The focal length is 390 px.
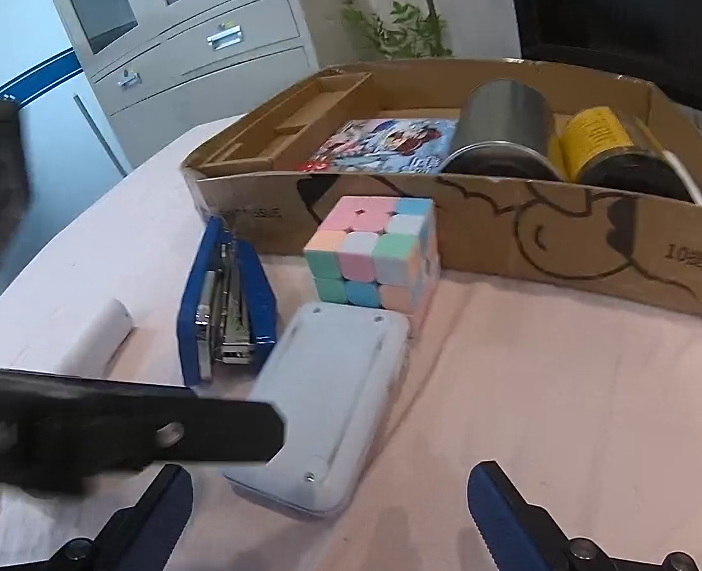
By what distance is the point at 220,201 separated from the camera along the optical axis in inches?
10.60

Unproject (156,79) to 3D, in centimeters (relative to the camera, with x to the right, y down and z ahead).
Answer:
(-60.7, -69.8, 103.0)

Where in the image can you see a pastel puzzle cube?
(375,252)

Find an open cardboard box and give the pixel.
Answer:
(582, 247)

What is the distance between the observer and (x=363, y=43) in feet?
3.117

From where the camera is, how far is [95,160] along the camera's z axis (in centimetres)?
143.9

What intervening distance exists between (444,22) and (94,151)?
1495 millimetres

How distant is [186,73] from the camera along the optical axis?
98.3 cm

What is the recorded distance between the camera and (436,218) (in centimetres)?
21.4

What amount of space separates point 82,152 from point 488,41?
163.3 centimetres

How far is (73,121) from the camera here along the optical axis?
4.214 feet

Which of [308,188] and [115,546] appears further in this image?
[308,188]

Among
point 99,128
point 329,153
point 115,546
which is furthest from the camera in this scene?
point 99,128

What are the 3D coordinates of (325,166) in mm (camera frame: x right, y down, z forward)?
(-20, -99, 314)

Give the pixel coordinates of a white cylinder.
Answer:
(100, 336)

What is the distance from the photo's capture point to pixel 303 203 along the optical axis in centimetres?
24.3

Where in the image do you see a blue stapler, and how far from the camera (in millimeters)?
(228, 304), 209 millimeters

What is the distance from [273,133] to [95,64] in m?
1.297

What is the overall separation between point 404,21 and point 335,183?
1.020m

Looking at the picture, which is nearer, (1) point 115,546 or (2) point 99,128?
(1) point 115,546

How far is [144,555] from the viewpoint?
0.059m
